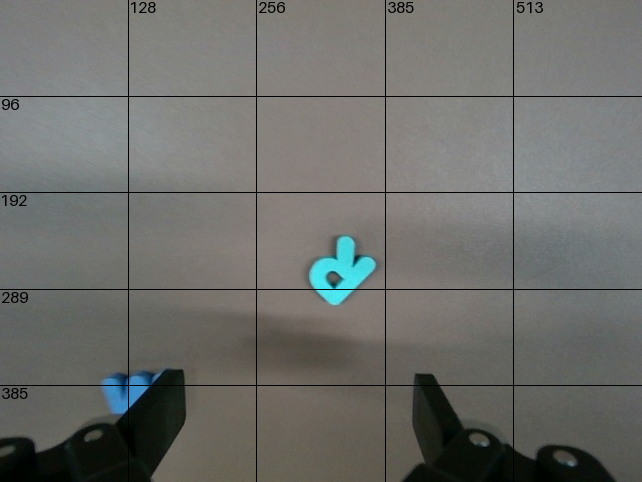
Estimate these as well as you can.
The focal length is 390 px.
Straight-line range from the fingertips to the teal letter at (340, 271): 0.07 m.
